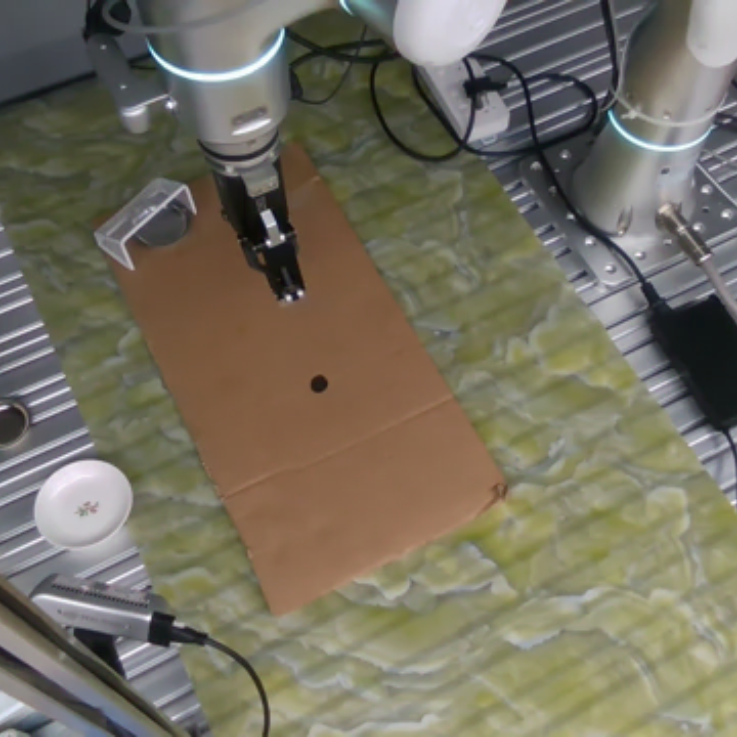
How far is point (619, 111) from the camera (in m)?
1.077
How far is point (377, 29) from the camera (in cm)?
64.9
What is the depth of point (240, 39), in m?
0.656
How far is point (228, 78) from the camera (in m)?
0.684
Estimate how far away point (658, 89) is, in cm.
100.9
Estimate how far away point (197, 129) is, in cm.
73.4
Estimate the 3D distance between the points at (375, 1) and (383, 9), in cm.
0.8
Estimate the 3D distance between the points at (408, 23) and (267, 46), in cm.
11.9
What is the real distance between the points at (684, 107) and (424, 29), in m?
0.496
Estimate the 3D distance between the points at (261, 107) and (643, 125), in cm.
51.0
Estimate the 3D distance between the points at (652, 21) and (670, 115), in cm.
10.8
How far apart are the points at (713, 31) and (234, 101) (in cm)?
49.1
